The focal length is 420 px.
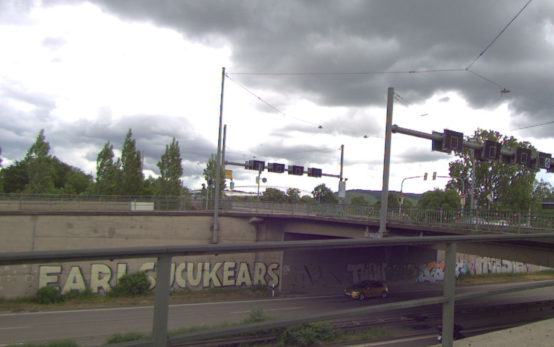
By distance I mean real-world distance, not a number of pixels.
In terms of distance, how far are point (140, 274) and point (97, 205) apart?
586 centimetres

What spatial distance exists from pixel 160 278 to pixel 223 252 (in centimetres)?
554

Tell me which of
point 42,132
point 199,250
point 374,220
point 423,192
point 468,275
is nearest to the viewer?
point 374,220

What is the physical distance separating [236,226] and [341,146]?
3213cm

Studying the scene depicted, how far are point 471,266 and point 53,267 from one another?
4782cm

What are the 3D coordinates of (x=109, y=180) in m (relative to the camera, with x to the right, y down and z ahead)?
(-16.33, 0.71, 41.54)

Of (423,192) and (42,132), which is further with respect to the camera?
(423,192)

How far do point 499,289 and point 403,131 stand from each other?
86.6 ft

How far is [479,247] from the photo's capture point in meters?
21.0

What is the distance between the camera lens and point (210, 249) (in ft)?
115

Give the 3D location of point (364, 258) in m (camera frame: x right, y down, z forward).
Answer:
(9.22, 8.51, 43.17)

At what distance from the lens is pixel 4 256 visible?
92.6 feet

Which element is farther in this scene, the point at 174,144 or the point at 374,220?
the point at 174,144

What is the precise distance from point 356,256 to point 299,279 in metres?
7.23

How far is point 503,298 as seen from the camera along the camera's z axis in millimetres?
37014

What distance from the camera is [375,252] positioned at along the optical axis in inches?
1731

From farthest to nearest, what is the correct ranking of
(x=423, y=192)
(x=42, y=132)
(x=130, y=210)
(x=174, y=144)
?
(x=423, y=192) > (x=174, y=144) > (x=42, y=132) > (x=130, y=210)

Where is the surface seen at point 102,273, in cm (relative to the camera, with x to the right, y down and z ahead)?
(-1293, 707, 3099)

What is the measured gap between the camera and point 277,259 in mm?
38055

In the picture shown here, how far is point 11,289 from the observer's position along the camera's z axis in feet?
92.6

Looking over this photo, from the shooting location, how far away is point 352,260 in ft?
138

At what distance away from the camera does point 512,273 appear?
54.8 m

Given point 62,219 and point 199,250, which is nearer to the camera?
point 62,219
